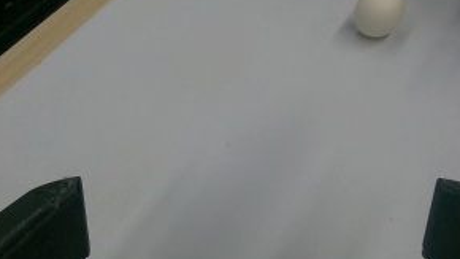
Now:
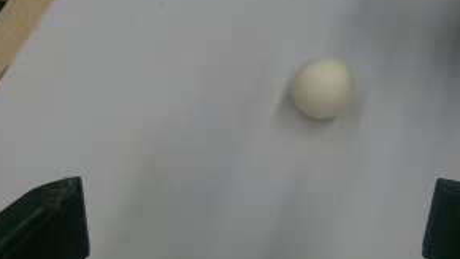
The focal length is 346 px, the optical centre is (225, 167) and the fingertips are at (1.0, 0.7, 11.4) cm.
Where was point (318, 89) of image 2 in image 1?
[375, 11]
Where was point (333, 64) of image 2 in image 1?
out of view
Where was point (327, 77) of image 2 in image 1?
[383, 0]
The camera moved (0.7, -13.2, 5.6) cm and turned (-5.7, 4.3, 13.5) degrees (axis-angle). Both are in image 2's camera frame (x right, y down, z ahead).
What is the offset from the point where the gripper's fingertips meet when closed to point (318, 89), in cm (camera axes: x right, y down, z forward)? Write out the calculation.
Same point in image 1: (375, 11)
Lens distortion: small
With the camera's turn undone = (375, 11) rotated by (5.7, -4.3, -13.5) degrees = (307, -57)
Parallax in y = -57 - 89 = -146 px
Pixels from centre = -57 - 167 = -224 px
Depth = (focal length * move down - pixels from centre * move ahead) / parallax = (346 * (-13.2) - (-224) * 5.6) / (-146) = (-4567.2 - (-1254.4)) / (-146) = -3312.8 / (-146) = 22.7 cm
Right of the camera = (x - centre x) * depth / focal length = (318 - 225) * 22.7 / 346 = 6.1 cm
Down from the camera = (y - centre y) * depth / focal length = (89 - 167) * 22.7 / 346 = -5.1 cm
Offset = (right, down, depth) - fingertips = (6.1, -5.1, 22.7) - (1.0, 0.7, 11.4) = (5.1, -5.8, 11.3) cm
Is that point where the fingertips would close? no
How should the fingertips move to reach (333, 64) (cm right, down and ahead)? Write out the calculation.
Same point in image 1: out of view, so can't triangulate
Depth by eye ~ 21.8 cm
Right of the camera = (x - centre x) * depth / focal length = (333 - 225) * 21.8 / 346 = 6.8 cm
Down from the camera = (y - centre y) * depth / focal length = (64 - 167) * 21.8 / 346 = -6.5 cm
Offset = (right, down, depth) - fingertips = (6.8, -6.5, 21.8) - (1.0, 0.7, 11.4) = (5.8, -7.2, 10.4) cm
Is that point where the fingertips would close? no
